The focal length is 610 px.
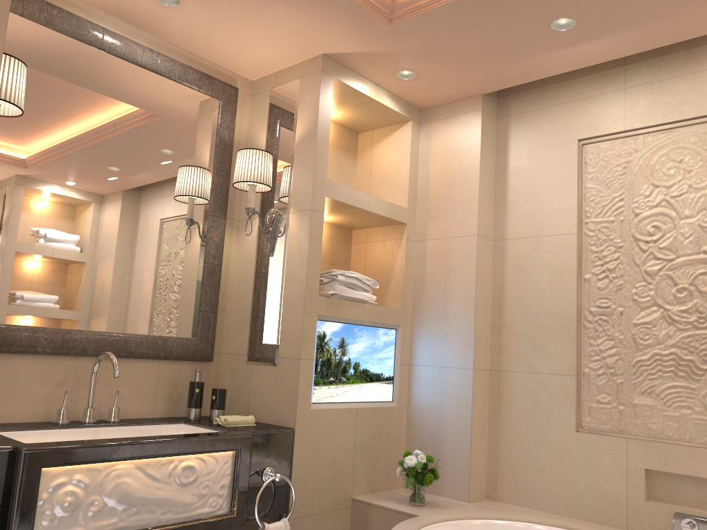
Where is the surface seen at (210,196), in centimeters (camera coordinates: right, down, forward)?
(-66, -32, 283)

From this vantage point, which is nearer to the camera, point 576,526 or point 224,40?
point 576,526

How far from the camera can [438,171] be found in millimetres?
3171

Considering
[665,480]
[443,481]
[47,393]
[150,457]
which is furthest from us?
[443,481]

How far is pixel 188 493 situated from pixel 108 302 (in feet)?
2.71

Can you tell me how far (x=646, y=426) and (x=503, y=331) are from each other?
0.74m

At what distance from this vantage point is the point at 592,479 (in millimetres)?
2580

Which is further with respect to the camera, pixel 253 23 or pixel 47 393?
pixel 253 23

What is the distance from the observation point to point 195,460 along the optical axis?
212 cm

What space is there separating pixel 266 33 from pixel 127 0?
22.1 inches

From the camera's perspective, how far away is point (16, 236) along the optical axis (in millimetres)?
2193

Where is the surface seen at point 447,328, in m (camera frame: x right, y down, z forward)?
(0.46, 0.31, 2.99)

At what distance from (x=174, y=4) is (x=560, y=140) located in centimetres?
182

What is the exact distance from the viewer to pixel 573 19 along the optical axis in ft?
7.75

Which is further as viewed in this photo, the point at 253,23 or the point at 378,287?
the point at 378,287

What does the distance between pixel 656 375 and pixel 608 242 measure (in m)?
0.60

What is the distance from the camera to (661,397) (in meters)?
2.47

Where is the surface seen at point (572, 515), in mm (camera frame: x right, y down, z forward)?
(935, 1067, 2610)

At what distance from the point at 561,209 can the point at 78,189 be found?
6.86 ft

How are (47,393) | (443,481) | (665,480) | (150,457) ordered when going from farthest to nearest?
(443,481)
(665,480)
(47,393)
(150,457)

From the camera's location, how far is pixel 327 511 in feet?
8.60

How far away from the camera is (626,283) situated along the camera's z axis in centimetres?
263

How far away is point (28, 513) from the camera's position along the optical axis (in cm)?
169
